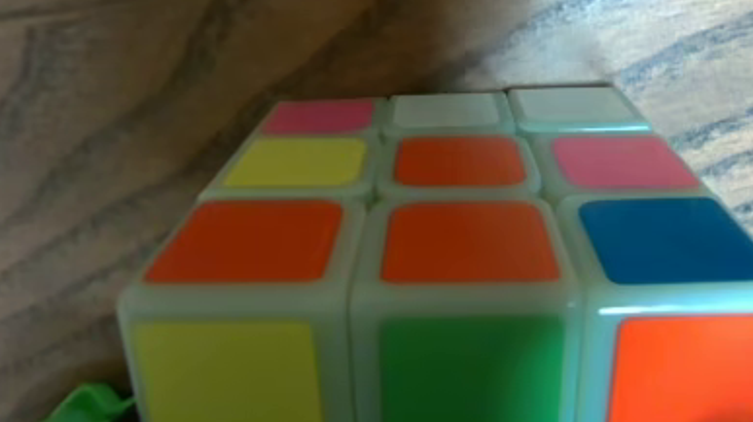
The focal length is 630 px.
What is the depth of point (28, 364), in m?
0.12
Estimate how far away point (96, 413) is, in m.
0.12
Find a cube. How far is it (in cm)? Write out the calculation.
Location: (234, 306)
Endpoints: (123, 338), (347, 335)
Size in the image = √((347 - 123)² + (338 - 335)²) = 224 px
Actual size ≈ 1.9 cm
Distance from the camera = focal length · actual size / size in the image = 630 · 1.9 / 224 = 5.3 cm
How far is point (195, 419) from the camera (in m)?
0.06
